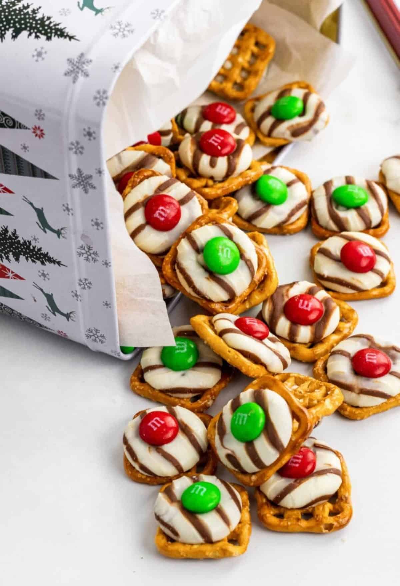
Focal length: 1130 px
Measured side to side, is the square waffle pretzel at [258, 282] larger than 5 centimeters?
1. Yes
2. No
2.
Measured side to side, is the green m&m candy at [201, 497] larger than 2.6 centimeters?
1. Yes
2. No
2.
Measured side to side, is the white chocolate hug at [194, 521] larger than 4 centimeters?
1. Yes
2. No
2.
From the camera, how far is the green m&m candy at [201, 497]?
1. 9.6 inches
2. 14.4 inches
2.
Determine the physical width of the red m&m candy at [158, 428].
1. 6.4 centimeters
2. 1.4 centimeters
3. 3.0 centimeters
2.
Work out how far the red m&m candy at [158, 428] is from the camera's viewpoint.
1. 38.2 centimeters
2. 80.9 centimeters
1.
